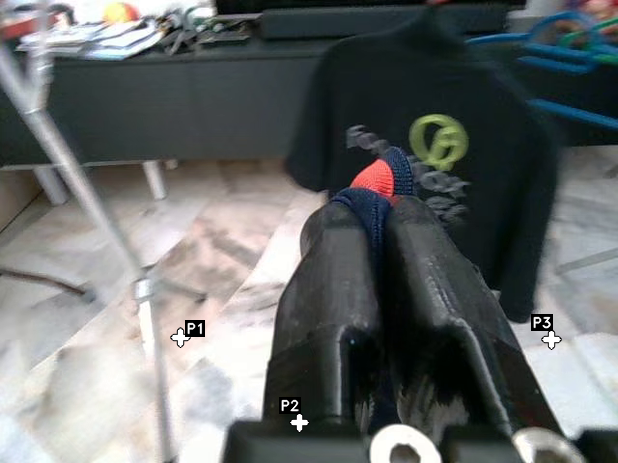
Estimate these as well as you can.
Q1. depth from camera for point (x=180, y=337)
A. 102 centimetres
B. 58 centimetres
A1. A

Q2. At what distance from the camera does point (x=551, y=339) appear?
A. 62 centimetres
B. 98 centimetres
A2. B

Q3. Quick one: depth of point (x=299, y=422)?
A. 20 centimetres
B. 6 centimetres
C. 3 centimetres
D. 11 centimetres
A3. B

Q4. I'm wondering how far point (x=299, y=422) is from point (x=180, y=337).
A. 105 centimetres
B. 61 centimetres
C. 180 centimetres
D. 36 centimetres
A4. A

